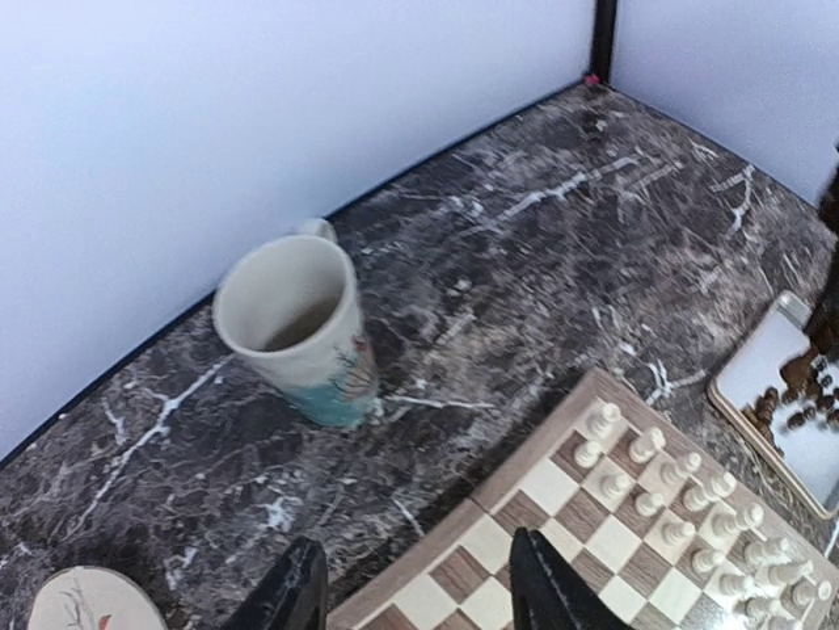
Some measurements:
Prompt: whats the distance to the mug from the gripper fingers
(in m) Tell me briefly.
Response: Around 0.259 m, I'd say.

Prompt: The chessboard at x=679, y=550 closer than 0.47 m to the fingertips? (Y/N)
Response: Y.

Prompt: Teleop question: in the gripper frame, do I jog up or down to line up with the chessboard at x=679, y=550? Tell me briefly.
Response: Go down.

